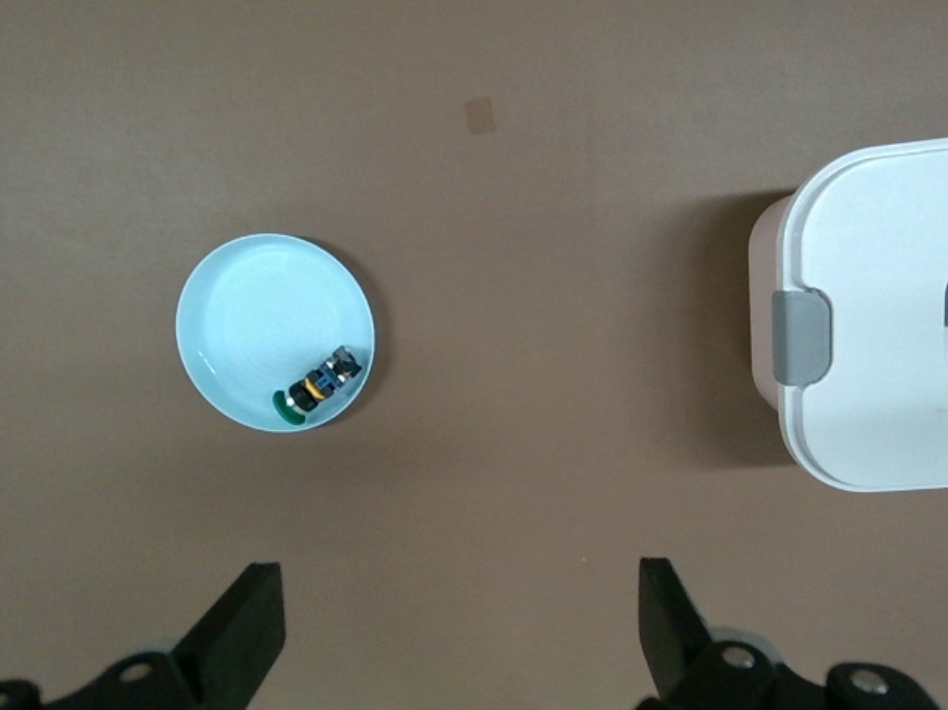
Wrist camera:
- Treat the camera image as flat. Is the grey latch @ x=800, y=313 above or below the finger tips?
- Above.
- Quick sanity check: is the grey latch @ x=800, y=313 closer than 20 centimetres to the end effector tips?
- No.
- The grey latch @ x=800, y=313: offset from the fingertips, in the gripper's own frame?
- 20.7 centimetres to the right, 6.1 centimetres up and 23.9 centimetres forward.
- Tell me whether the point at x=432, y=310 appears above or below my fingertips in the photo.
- Above.
